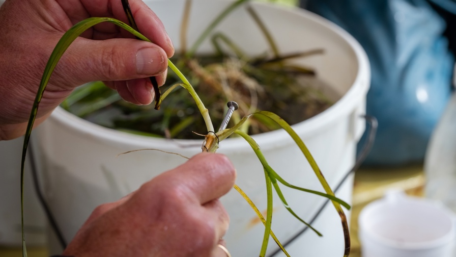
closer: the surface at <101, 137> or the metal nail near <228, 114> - The metal nail near <228, 114>
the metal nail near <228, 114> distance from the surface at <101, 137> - 0.171 meters
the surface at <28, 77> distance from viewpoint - 0.528 meters
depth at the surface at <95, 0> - 0.532 meters
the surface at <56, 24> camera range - 0.528 meters
